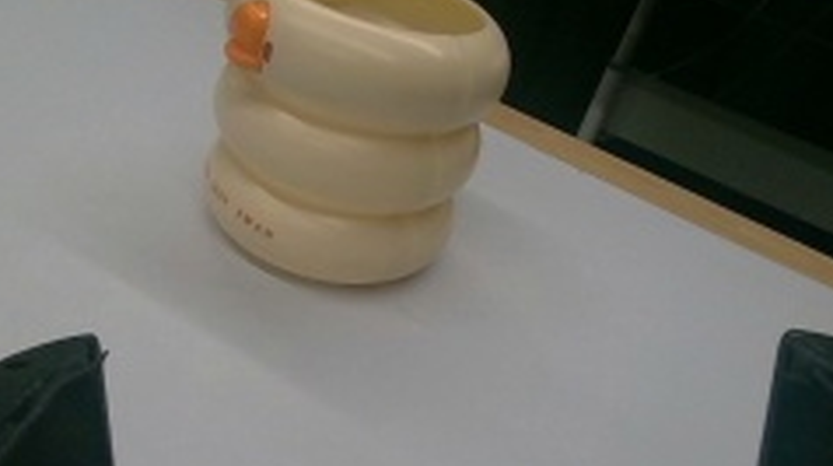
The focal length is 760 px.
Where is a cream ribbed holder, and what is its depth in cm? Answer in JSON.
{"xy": [369, 54], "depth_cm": 23.5}
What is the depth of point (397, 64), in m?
0.237
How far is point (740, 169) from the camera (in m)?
1.624
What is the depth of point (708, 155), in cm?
163.9
